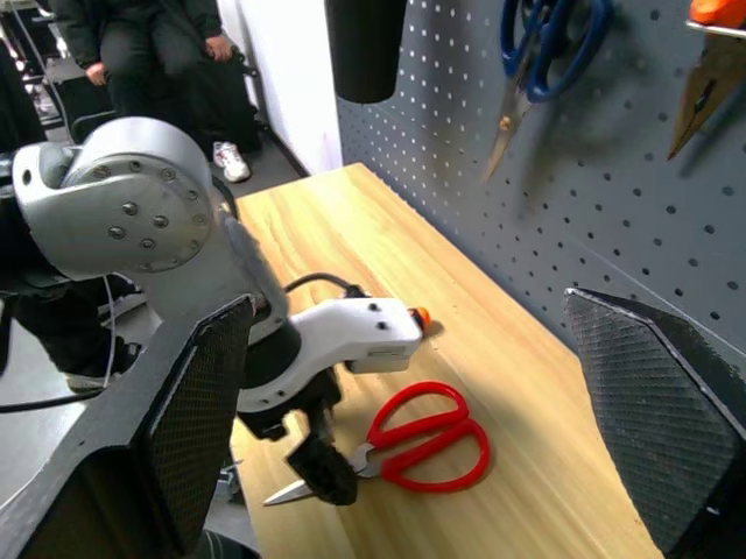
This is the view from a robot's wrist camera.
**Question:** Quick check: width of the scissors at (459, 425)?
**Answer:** 3.6 inches

